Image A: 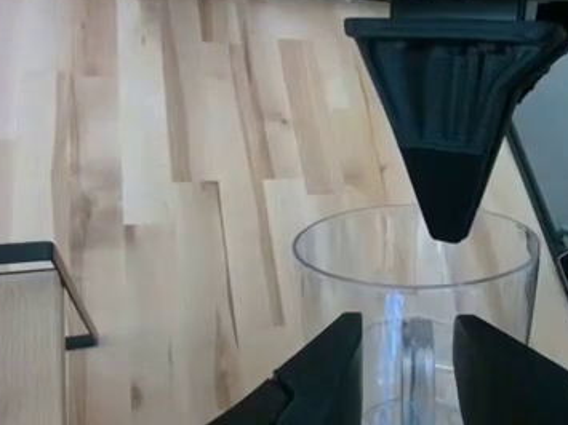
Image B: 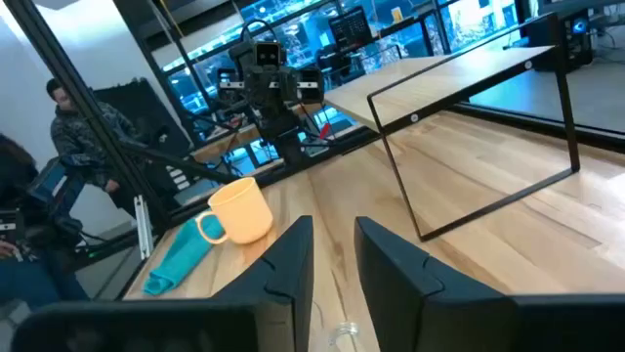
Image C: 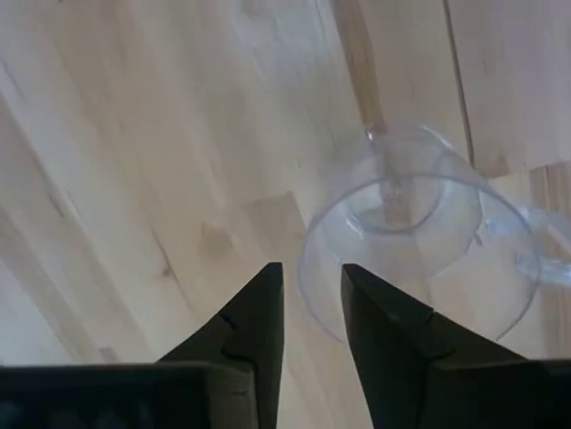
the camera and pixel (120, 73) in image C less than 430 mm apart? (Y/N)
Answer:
Y.
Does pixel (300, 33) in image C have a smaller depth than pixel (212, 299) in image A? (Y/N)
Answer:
Y.
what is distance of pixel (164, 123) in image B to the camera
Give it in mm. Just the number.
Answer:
2098
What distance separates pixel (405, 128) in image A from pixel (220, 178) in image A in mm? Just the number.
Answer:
388
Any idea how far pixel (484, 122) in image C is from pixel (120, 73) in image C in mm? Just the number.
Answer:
176
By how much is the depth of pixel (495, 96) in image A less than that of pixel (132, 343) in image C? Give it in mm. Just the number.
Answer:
129
